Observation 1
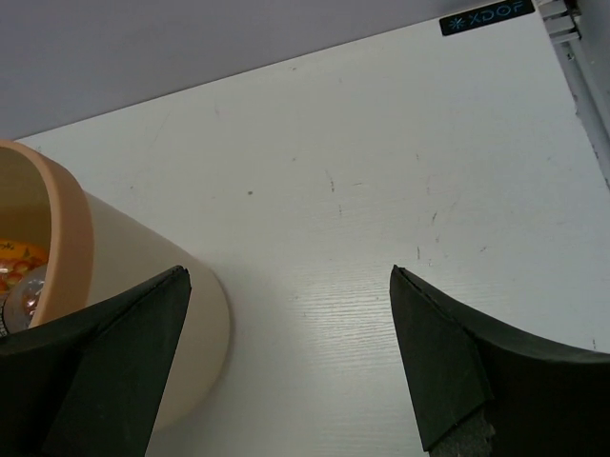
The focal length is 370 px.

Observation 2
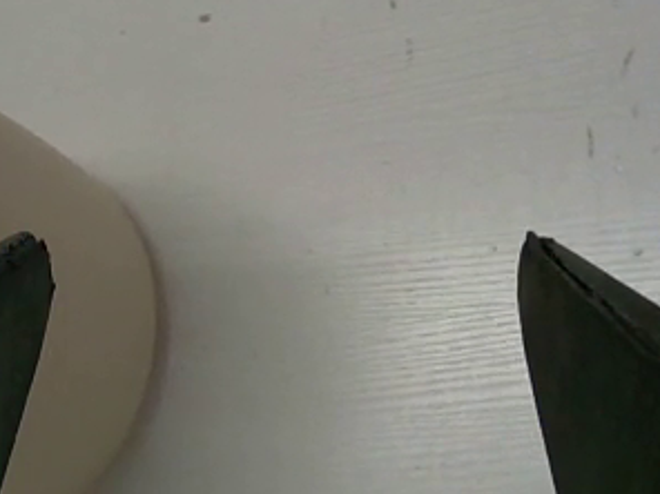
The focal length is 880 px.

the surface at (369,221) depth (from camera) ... 425 millimetres
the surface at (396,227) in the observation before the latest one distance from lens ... 417 millimetres
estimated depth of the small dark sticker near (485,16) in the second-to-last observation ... 477 millimetres
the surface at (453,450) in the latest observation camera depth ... 384 millimetres
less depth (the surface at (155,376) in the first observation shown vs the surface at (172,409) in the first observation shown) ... The surface at (155,376) in the first observation shown
